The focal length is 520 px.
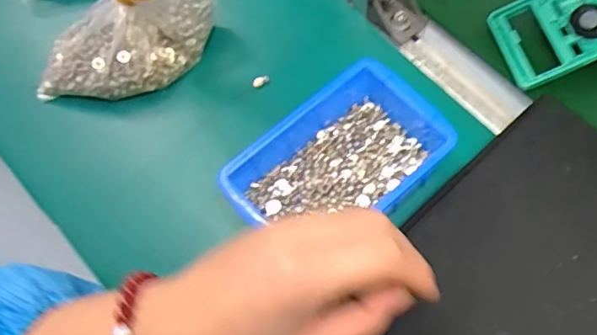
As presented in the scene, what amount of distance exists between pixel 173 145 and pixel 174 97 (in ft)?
0.13

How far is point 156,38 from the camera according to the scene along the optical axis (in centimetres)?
45.5

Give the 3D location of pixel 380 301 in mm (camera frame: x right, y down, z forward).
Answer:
(43, 69, 263)

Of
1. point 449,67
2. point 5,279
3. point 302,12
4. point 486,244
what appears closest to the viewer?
point 5,279

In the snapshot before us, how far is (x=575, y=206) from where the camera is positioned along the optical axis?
0.34 metres

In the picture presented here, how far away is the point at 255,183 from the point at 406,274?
0.17m

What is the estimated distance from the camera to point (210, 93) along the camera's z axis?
1.513 ft

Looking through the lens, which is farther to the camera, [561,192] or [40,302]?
[561,192]

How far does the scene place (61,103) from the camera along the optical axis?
18.18 inches

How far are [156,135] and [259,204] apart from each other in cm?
12.5

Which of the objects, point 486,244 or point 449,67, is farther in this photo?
point 449,67

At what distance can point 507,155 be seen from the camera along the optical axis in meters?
0.36

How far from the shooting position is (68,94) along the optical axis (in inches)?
17.91

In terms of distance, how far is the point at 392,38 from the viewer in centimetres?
45.9

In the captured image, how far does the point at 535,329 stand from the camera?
12.53 inches

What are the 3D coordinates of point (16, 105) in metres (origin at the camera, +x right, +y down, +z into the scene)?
(-0.222, -0.049, 0.459)

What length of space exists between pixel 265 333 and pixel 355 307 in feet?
0.15

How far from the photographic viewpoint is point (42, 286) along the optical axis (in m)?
0.31

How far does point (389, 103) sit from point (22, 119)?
29.0 cm

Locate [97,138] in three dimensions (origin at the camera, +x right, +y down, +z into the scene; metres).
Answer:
(-0.158, -0.023, 0.449)

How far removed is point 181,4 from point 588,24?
0.34 metres

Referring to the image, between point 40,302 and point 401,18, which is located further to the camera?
point 401,18

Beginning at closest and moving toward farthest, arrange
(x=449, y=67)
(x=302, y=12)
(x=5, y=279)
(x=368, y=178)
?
(x=5, y=279) → (x=368, y=178) → (x=449, y=67) → (x=302, y=12)
